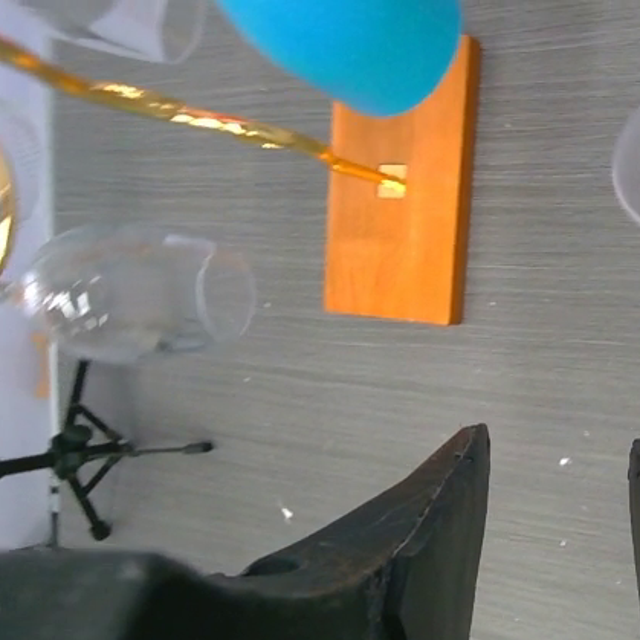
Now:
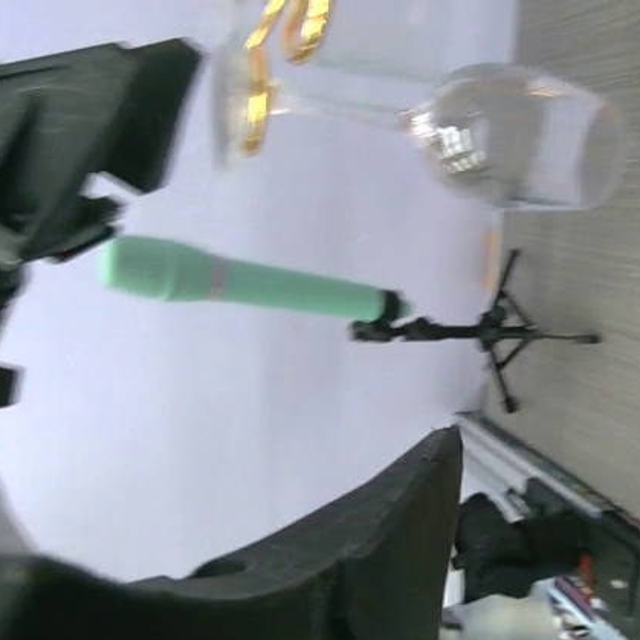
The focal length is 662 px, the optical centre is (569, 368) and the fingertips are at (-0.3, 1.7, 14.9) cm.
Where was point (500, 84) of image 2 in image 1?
[122, 250]
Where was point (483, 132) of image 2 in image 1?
[104, 294]
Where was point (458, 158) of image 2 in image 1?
[81, 321]
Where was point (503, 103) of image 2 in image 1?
[126, 266]
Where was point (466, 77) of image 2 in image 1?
[76, 243]
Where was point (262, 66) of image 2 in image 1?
out of view
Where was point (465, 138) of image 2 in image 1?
[84, 302]
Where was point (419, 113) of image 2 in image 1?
[27, 285]
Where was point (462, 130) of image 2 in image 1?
[79, 296]
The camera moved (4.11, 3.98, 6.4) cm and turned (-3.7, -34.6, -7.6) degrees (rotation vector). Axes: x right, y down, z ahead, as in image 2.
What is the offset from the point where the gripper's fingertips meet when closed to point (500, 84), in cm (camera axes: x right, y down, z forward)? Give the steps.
Match in image 1: (122, 250)
Lens distortion: small
Without the rotation = (122, 250) rotated by (3.7, 34.6, 7.6) degrees = (590, 203)
Parallax in y = 203 - 84 = 119 px
Pixels from centre = 203 - 368 = -165 px
Depth = (focal length * move down - pixels from centre * move ahead) / parallax = (662 * 3.98 - (-165) * 6.4) / 119 = (2634.76 - (-1056)) / 119 = 3690.76 / 119 = 31.0 cm
Right of the camera = (x - centre x) * depth / focal length = (500 - 569) * 31.0 / 662 = -3.2 cm
Down from the camera = (y - centre y) * depth / focal length = (84 - 368) * 31.0 / 662 = -13.3 cm
From the fingertips = (right, down, depth) - fingertips = (-3.2, -13.3, 31.0) - (-0.3, 1.7, 14.9) = (-2.9, -15.0, 16.1) cm
If I closed now, would that point be between the fingertips? no
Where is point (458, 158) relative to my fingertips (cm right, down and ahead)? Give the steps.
Match in image 1: (81, 321)
Lens distortion: small
Without the rotation = (81, 321) rotated by (3.7, 34.6, 7.6) degrees = (556, 262)
Parallax in y = 262 - 158 = 104 px
Pixels from centre = 262 - 368 = -106 px
Depth = (focal length * move down - pixels from centre * move ahead) / parallax = (662 * 3.98 - (-106) * 6.4) / 104 = (2634.76 - (-678.4)) / 104 = 3313.16 / 104 = 31.9 cm
Right of the camera = (x - centre x) * depth / focal length = (458 - 569) * 31.9 / 662 = -5.3 cm
Down from the camera = (y - centre y) * depth / focal length = (158 - 368) * 31.9 / 662 = -10.1 cm
From the fingertips = (right, down, depth) - fingertips = (-5.3, -10.1, 31.9) - (-0.3, 1.7, 14.9) = (-5.0, -11.8, 17.0) cm
If I closed now, would that point be between the fingertips? no
